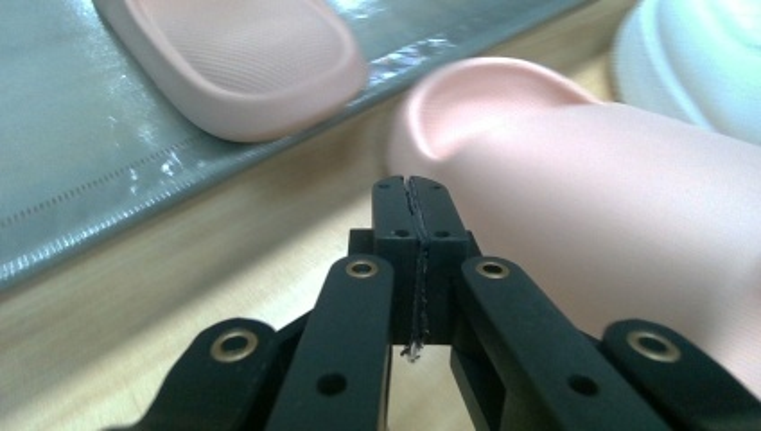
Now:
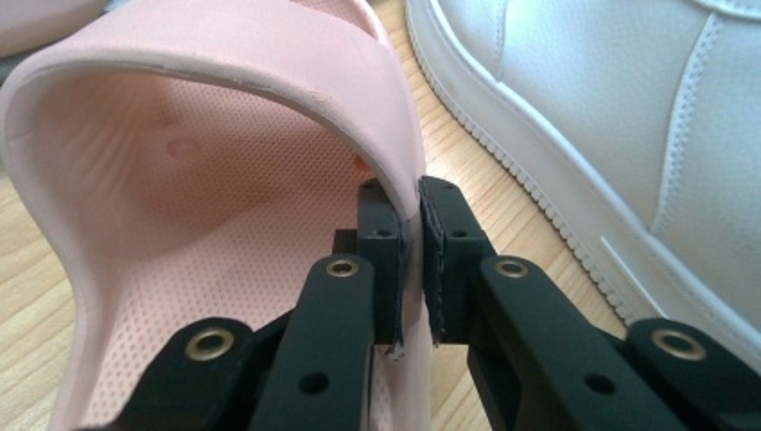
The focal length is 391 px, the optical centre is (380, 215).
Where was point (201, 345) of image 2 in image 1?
on the gripper
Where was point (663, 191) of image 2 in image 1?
out of view
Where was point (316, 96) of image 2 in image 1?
out of view
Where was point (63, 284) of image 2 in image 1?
hidden
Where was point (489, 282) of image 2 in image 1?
on the gripper
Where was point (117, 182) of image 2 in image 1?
hidden
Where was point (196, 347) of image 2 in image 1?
on the gripper
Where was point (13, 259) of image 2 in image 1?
hidden
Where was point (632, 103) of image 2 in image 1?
out of view
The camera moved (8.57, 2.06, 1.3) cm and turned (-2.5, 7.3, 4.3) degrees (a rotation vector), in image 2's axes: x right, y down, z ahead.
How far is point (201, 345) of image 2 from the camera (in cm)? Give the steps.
Same point in image 1: it moves with the camera, so can't triangulate
Depth by eye ≈ 5.8 cm
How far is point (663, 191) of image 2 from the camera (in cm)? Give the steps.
Same point in image 1: out of view, so can't triangulate
Depth by eye ≈ 12.2 cm
